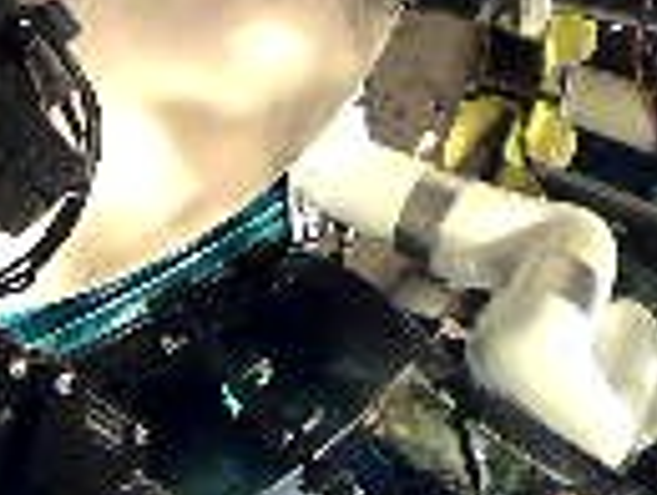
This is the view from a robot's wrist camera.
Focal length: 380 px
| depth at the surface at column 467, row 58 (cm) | 248.6 |
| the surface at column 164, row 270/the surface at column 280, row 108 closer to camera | surface at column 280, row 108 |
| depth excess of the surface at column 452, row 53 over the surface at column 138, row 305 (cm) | 190.2 |
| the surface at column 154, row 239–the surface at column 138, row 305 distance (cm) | 14.7 |
